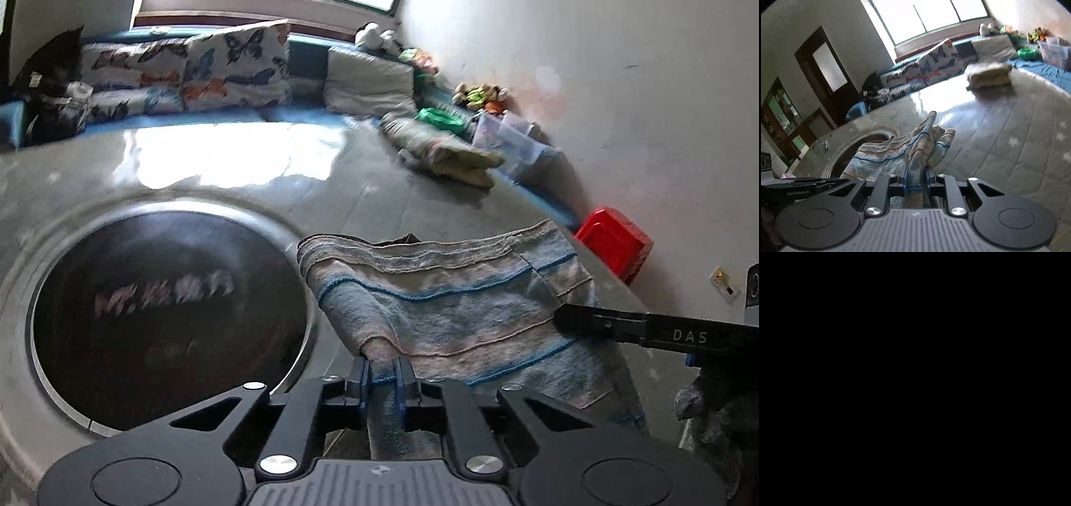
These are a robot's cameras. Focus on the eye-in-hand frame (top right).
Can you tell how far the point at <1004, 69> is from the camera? Somewhere near 36.4 centimeters.
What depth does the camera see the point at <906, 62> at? About 194.3 centimeters.
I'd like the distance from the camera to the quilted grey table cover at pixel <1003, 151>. Around 21.5 centimeters.
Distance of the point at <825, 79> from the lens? Estimated at 256.3 centimeters.
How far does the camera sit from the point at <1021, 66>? Roughly 115.2 centimeters.
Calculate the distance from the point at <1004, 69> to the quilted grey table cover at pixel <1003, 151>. Roughly 30.8 centimeters in a straight line.
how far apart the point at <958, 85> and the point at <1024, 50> It's about 165.0 centimeters.
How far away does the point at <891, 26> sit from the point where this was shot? I'd estimate 232.1 centimeters.
